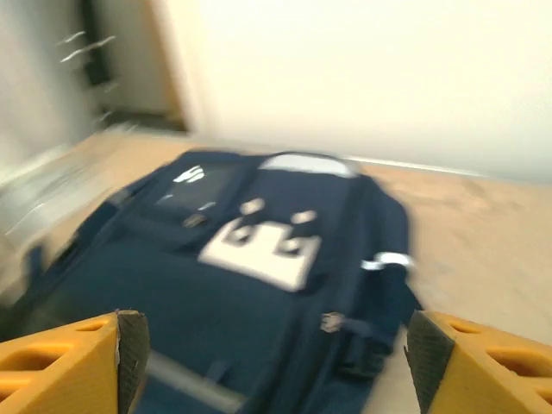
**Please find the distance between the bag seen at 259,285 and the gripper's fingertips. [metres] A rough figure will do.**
0.21 meters.

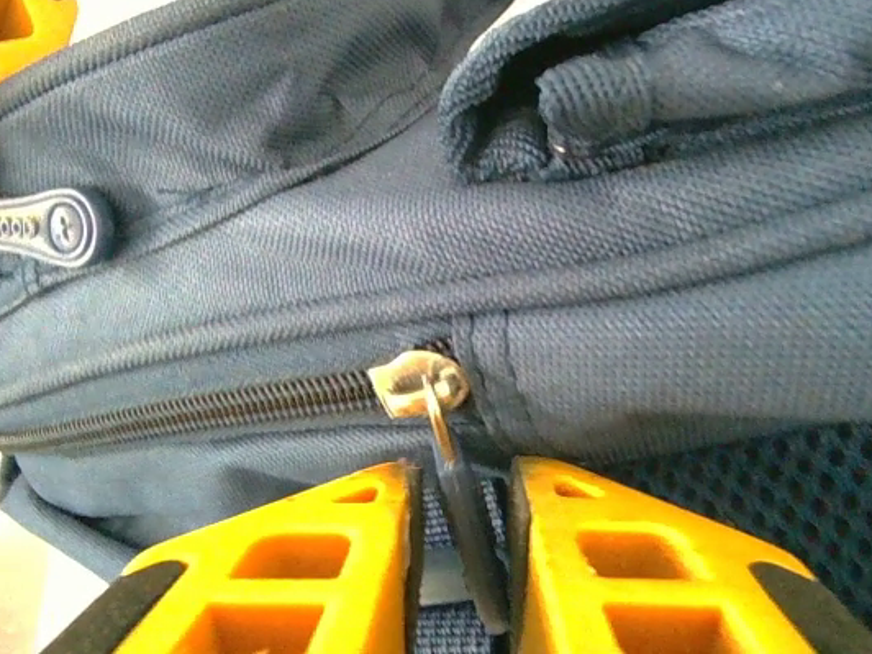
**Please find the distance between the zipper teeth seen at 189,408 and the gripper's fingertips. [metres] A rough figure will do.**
0.05 meters.

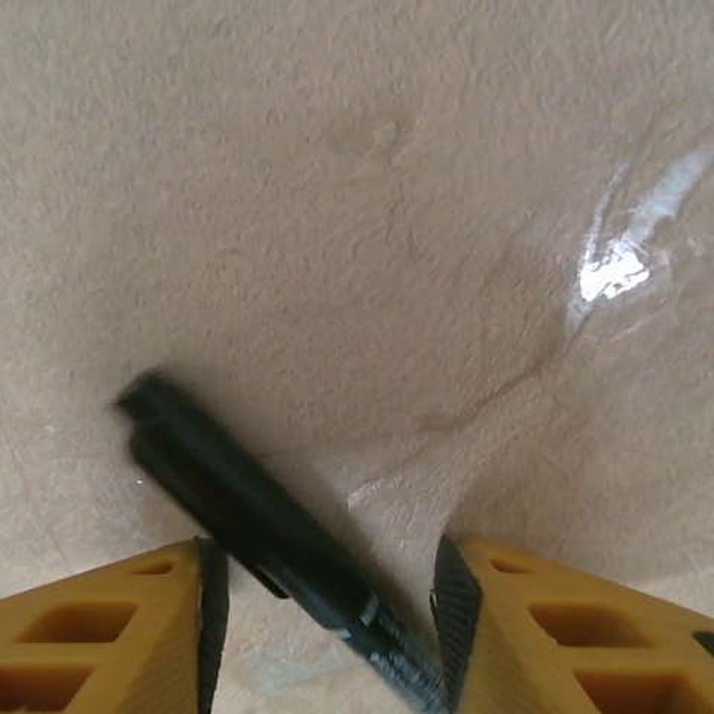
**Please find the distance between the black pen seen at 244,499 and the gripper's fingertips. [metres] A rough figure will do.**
0.02 meters.

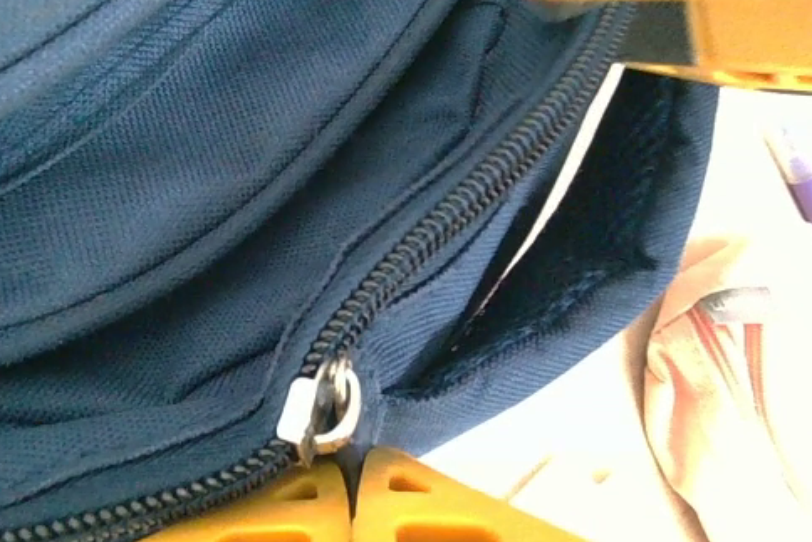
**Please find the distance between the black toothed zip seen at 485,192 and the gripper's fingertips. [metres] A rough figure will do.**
0.05 meters.

